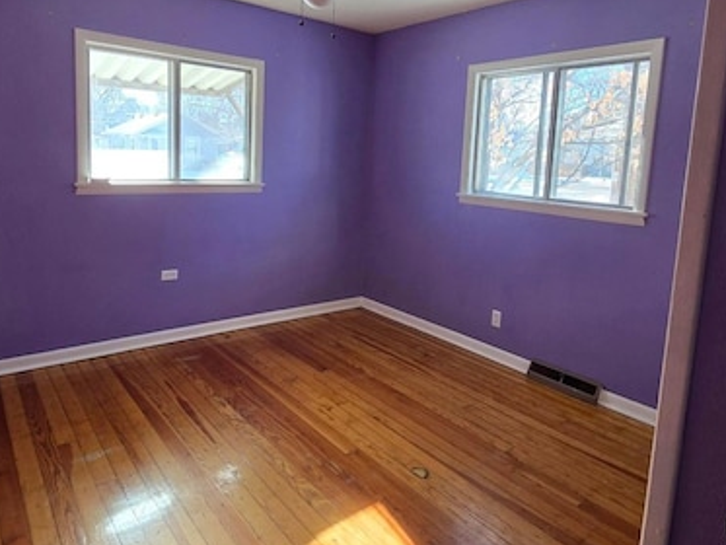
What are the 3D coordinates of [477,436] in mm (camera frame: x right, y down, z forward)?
(580, 839, 2789)

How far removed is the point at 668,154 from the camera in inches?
115

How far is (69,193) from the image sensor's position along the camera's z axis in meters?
3.31

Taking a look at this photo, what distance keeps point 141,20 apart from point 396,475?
3099 mm

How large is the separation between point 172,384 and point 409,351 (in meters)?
1.67

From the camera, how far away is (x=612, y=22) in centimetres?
311

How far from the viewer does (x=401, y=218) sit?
180 inches

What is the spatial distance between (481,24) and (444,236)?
151 centimetres

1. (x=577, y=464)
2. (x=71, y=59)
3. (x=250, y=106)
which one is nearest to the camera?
(x=577, y=464)

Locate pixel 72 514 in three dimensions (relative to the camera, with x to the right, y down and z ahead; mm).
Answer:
(-1098, 915, 2010)

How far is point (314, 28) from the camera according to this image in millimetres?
4265

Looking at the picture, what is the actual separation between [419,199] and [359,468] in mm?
2491

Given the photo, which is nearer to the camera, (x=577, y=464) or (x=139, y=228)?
(x=577, y=464)

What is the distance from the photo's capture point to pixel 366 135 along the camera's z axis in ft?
15.8

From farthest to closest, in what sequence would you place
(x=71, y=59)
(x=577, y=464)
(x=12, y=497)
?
1. (x=71, y=59)
2. (x=577, y=464)
3. (x=12, y=497)

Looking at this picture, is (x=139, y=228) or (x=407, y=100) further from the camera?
(x=407, y=100)

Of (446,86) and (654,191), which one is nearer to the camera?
(654,191)

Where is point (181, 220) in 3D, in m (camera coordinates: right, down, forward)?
(-1.29, -0.37, 3.83)

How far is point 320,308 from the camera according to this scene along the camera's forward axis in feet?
15.7

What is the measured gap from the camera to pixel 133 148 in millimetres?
3602

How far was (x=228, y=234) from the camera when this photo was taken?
4.09 metres

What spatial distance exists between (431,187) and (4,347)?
3110mm

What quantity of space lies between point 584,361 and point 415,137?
2.13 meters
